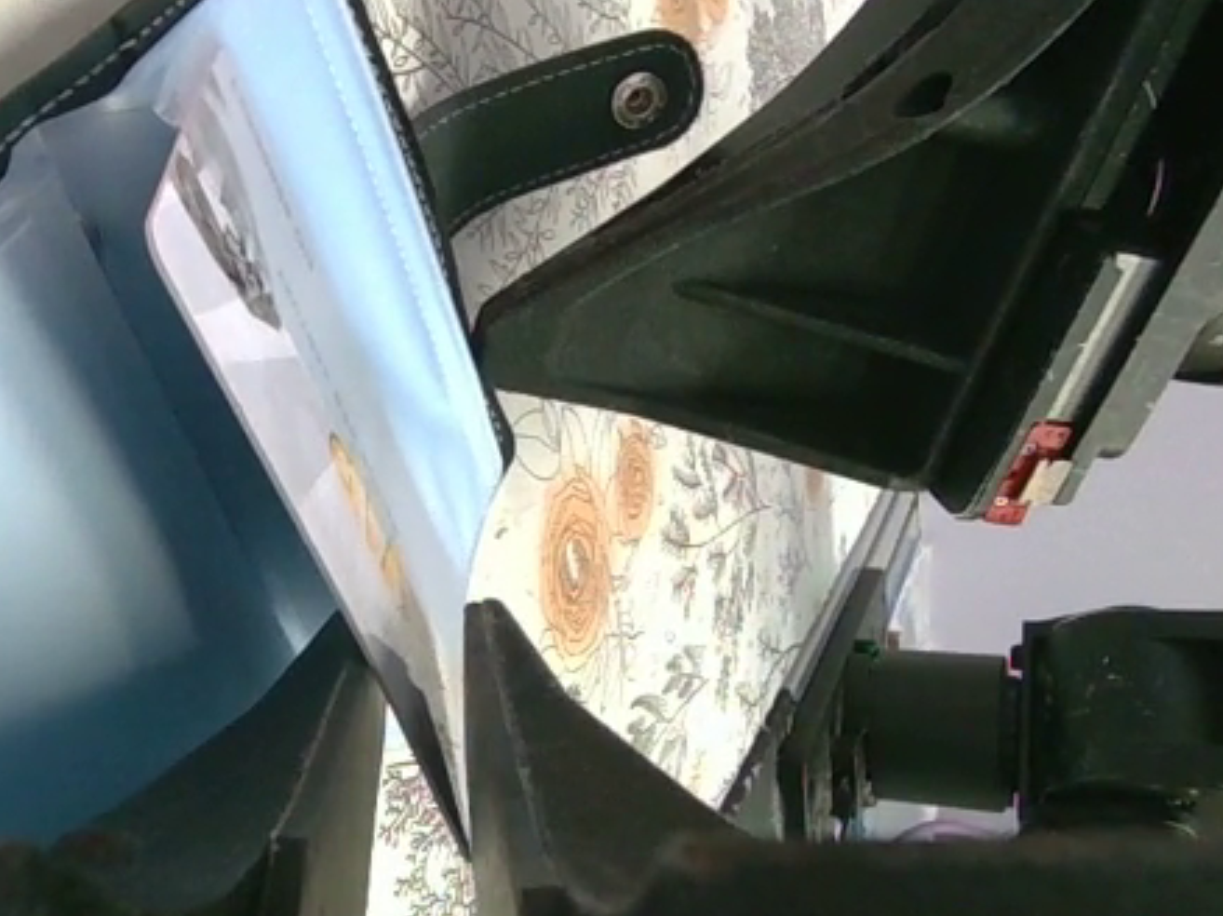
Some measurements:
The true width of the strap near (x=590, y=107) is 0.019 metres.
